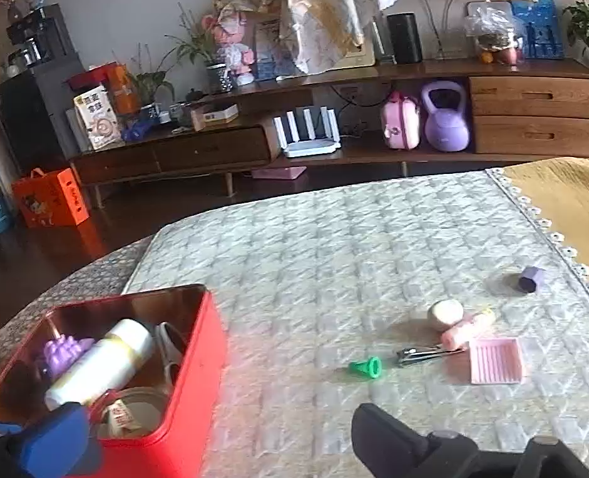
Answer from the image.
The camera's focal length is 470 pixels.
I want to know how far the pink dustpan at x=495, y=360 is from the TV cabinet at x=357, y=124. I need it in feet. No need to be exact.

6

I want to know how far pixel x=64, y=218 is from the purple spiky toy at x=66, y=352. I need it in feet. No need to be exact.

7

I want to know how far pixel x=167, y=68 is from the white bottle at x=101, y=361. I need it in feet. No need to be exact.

7

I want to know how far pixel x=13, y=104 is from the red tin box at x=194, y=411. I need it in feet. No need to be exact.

9

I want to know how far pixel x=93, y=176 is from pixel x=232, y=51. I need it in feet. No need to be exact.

3

